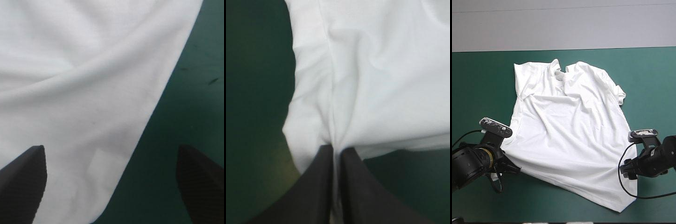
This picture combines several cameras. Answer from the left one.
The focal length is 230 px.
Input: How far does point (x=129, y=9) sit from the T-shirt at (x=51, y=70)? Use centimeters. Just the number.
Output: 6.5
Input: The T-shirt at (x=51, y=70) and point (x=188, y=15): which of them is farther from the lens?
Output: T-shirt at (x=51, y=70)
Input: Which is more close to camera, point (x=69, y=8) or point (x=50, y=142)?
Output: point (x=69, y=8)
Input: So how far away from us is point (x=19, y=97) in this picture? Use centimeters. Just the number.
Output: 16.8
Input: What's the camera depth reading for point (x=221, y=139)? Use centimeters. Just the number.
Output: 14.9
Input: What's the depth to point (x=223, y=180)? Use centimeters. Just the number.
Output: 8.6
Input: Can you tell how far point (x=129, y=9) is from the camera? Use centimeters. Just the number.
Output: 14.0
